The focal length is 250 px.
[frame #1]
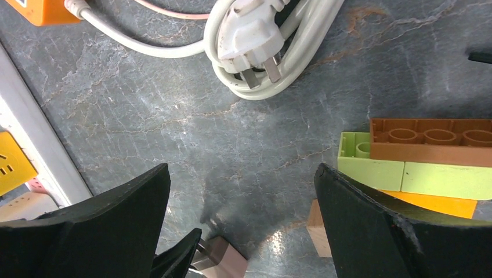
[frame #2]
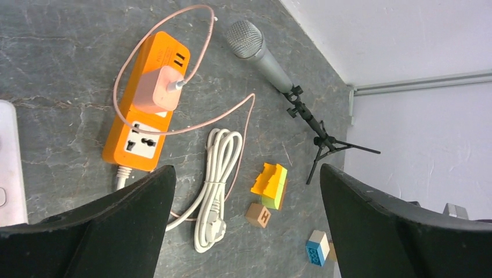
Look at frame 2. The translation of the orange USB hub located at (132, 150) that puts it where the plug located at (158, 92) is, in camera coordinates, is 3.5 centimeters to the right, 5.6 centimeters up and 2.3 centimeters back.
